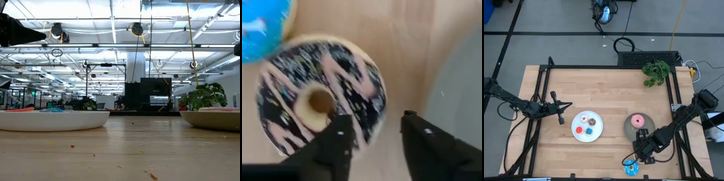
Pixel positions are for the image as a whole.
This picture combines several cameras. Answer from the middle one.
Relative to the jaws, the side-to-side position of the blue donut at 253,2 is 7 centimeters to the left.
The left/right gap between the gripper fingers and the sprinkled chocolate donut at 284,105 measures 5 centimeters to the left.
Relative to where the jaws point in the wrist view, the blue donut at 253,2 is 5 centimeters up.
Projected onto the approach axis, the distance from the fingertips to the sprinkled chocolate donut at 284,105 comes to 2 centimeters.
